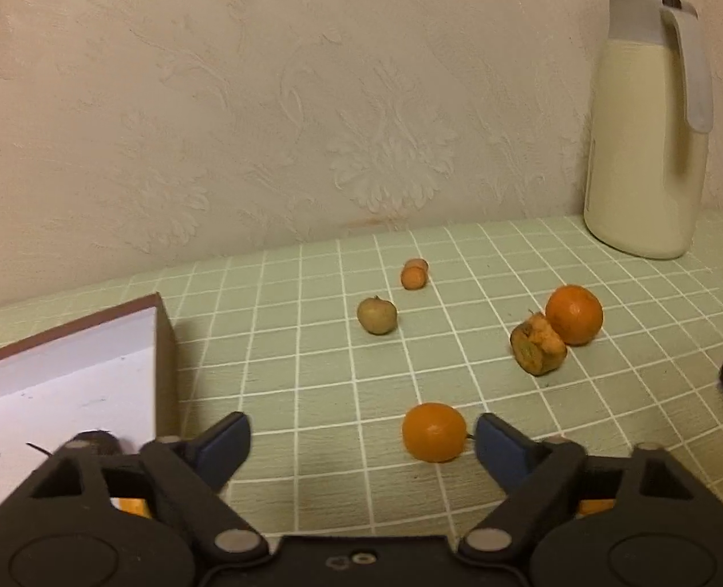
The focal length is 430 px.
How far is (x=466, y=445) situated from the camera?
216 millimetres

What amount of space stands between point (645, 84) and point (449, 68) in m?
0.194

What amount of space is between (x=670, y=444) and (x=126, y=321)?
0.385m

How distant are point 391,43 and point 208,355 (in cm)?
33.0

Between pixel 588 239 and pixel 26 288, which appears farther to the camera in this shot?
pixel 26 288

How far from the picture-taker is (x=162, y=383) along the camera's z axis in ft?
0.769

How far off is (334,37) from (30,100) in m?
0.342

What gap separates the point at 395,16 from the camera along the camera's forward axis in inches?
13.80

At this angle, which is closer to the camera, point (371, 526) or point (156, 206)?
point (371, 526)

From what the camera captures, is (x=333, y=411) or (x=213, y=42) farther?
(x=213, y=42)

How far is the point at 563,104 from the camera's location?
0.406 metres

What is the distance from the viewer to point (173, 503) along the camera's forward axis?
6.6 centimetres

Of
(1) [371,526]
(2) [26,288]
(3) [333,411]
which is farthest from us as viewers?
(2) [26,288]

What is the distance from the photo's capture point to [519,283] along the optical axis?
0.344m

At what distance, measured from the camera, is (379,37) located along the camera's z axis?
36.1 centimetres

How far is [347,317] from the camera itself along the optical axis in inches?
12.93

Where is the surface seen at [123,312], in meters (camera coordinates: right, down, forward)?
(-0.184, 0.013, 0.295)

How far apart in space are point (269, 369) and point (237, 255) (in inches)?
7.08

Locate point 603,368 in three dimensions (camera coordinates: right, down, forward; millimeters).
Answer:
(162, 48, 250)

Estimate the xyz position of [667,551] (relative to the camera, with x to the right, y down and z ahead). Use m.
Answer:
(0.049, 0.040, 0.045)

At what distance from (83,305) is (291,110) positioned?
295 mm

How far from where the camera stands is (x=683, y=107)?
0.805ft

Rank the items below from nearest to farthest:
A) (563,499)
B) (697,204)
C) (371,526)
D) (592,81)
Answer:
(563,499)
(371,526)
(697,204)
(592,81)
